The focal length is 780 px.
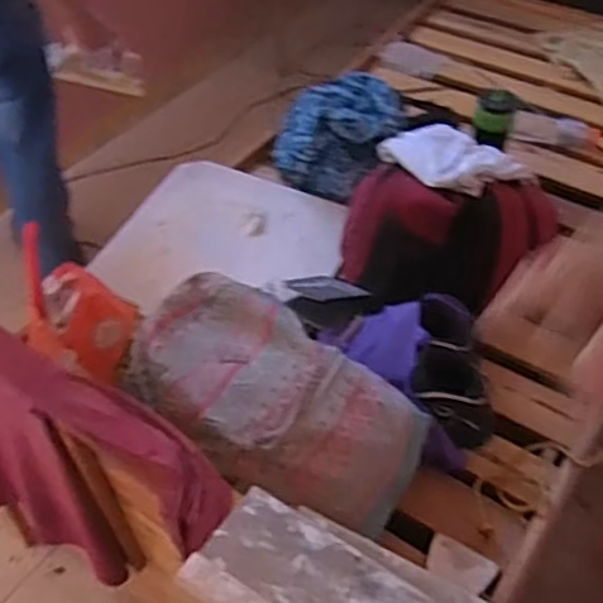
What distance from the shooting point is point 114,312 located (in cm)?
126.7

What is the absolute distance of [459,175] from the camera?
1374 millimetres

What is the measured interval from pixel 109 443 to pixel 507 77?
1891 mm

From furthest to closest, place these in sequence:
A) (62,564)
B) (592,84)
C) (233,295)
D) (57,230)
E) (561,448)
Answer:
1. (592,84)
2. (57,230)
3. (62,564)
4. (561,448)
5. (233,295)

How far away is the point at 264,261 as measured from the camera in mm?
1693

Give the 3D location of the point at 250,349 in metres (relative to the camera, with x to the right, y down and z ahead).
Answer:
(-0.074, 0.069, 1.155)

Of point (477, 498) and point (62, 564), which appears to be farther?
point (62, 564)

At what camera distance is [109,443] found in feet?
2.80

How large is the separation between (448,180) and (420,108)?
612 mm

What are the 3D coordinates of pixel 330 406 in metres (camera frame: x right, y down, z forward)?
(0.040, 0.142, 1.083)

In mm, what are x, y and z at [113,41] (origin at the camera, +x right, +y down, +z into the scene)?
(-391, -543, 1586)

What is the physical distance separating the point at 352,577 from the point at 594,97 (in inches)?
74.94

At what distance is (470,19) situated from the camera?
2.49m

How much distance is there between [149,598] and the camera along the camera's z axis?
63.44 inches

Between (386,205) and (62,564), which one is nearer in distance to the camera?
(386,205)

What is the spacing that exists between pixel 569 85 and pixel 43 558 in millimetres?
1883

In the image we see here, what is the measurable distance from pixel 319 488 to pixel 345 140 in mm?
951

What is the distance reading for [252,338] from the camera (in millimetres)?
1166

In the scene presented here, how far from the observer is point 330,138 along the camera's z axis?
1795 mm

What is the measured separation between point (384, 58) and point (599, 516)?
1.46m

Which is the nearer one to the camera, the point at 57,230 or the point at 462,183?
the point at 462,183

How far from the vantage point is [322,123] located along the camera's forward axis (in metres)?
1.78

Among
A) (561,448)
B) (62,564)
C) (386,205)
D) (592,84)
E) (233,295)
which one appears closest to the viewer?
(233,295)
